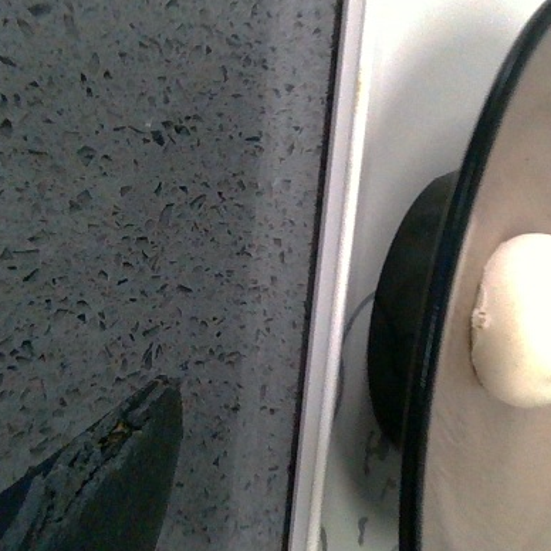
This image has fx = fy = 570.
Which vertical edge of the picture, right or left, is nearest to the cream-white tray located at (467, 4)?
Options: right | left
right
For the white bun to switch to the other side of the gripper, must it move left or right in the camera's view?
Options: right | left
left
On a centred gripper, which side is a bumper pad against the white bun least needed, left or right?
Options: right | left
left
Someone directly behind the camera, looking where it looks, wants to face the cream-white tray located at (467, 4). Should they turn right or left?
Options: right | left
right
